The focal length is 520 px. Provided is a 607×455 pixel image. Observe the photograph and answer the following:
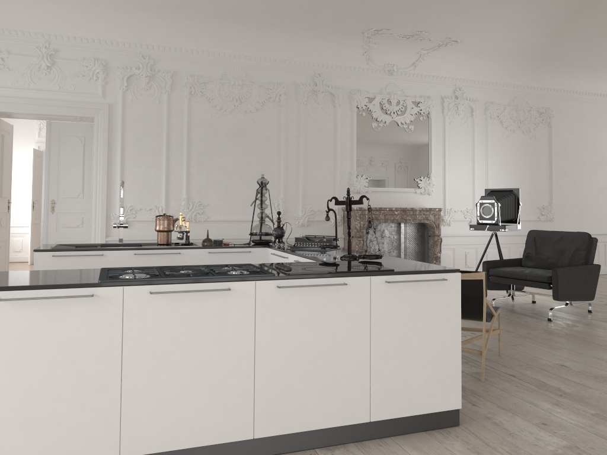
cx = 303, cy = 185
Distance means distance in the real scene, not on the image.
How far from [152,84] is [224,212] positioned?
2060 millimetres

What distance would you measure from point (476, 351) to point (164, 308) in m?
2.44

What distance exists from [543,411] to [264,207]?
2.76 metres

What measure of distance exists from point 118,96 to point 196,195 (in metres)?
1.71

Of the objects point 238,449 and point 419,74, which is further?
point 419,74

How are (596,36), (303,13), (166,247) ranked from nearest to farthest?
(166,247), (303,13), (596,36)

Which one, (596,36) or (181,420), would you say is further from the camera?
(596,36)

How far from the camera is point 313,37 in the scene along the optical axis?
25.7ft

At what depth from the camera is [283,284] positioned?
2.64 metres

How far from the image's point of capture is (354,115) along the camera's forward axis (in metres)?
8.28

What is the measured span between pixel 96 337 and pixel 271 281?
2.74 feet

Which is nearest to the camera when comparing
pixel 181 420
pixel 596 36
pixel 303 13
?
pixel 181 420

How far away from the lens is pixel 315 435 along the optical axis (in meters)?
2.68

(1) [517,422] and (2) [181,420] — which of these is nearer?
(2) [181,420]

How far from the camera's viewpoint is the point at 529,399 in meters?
3.39

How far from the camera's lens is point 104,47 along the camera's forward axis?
7064 mm

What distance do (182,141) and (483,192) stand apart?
17.0 feet

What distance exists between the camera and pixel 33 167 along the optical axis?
10.8 metres

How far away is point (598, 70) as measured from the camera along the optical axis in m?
9.66

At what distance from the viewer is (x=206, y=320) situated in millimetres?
2500

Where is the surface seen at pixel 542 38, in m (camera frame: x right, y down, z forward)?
(3.62, -2.23, 7.94)

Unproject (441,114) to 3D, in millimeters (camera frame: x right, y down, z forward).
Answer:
(2342, -1211, 8866)

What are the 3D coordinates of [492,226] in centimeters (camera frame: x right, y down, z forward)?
(253, 55, 701)
